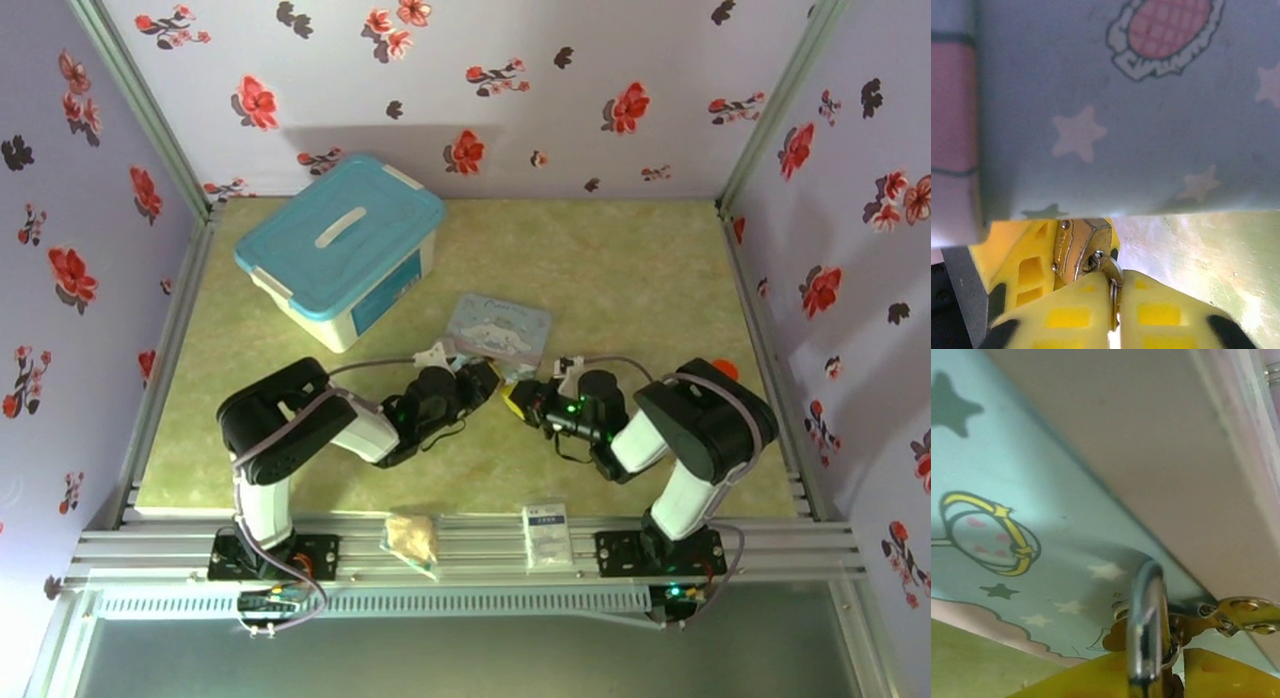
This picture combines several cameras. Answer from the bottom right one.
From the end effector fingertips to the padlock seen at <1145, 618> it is 3.5cm.
